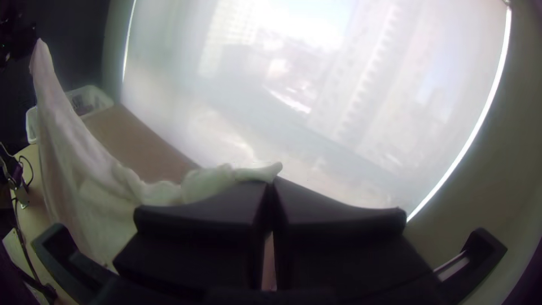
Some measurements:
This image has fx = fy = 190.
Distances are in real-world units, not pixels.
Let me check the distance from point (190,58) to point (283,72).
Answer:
About 17.4 inches apart.
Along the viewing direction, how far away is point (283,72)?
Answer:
It's roughly 25.8 inches from the lens.
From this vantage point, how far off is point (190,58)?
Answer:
The depth is 30.7 inches.
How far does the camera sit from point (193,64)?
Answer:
31.0 inches, roughly.
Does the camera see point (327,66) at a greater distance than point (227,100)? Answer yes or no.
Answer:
no
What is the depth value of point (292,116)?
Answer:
That's 27.6 inches.
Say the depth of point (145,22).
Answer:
About 32.3 inches.
